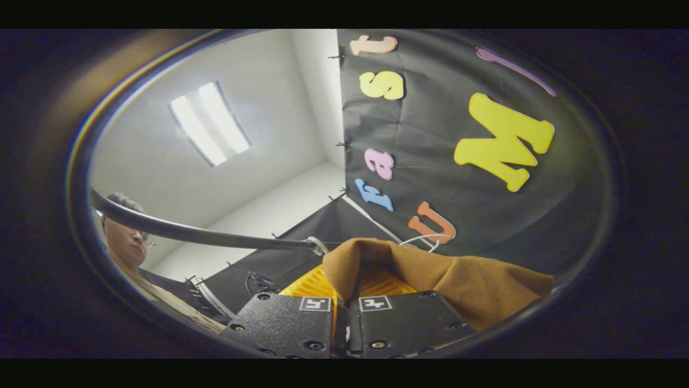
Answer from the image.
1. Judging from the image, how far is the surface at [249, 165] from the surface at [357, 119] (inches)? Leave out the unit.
44.1
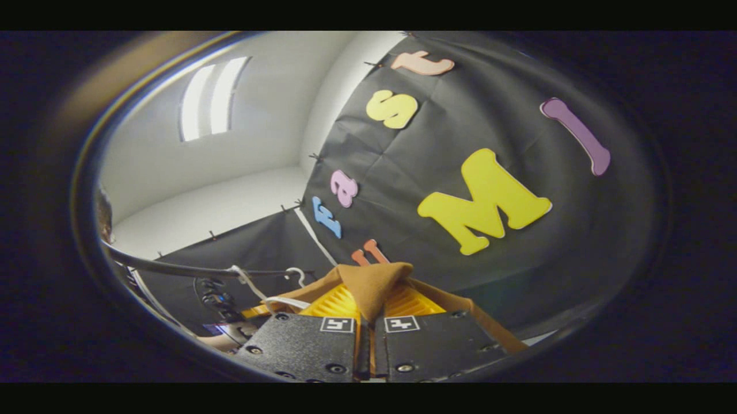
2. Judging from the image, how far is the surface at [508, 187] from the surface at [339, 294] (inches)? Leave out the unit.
17.1
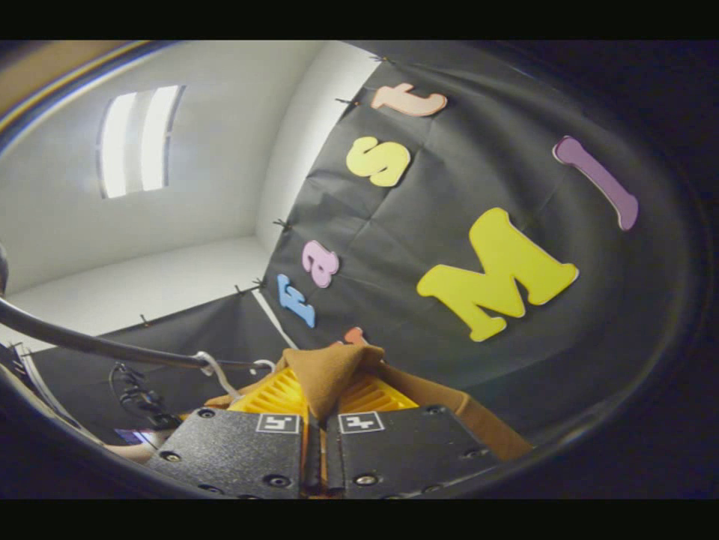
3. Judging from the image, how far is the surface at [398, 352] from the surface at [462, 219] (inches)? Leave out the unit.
21.2
